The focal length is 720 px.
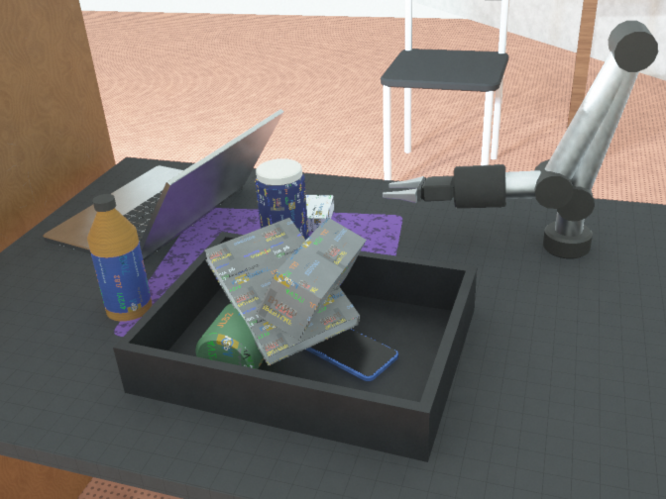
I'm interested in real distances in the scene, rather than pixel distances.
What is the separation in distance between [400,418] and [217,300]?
411 mm

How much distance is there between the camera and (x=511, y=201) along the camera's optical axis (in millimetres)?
1332

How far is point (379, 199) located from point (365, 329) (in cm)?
40.7

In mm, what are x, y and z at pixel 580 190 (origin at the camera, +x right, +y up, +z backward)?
(375, 89, -1095)

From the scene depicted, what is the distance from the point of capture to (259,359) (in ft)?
2.982

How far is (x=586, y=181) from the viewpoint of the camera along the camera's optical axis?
3.597 feet

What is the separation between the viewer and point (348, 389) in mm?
807

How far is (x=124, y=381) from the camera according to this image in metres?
0.919

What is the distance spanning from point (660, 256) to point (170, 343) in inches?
30.31

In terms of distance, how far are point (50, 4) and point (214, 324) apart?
0.821m

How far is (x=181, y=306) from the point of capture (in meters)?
1.016

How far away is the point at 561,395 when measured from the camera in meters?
0.891

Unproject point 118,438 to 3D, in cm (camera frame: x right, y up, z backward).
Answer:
(-25.8, -22.7, -86.3)

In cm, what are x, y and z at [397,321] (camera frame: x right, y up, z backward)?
(9.3, -10.3, -103.0)

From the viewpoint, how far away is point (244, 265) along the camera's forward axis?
3.135 ft

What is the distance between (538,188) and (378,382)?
0.407 meters

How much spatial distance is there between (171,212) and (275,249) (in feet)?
0.865

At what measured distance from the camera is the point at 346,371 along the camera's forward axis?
3.090ft
